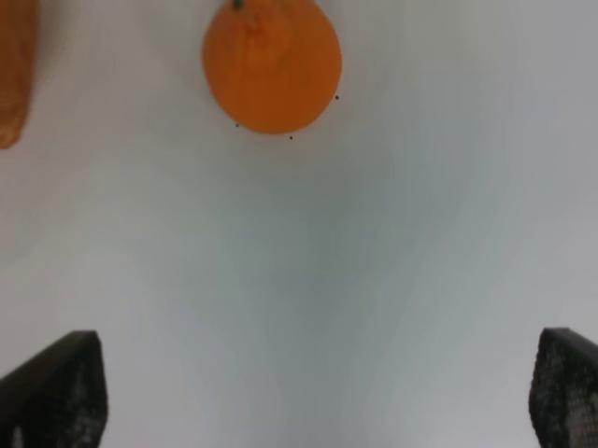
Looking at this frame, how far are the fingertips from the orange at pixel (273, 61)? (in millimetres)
226 mm
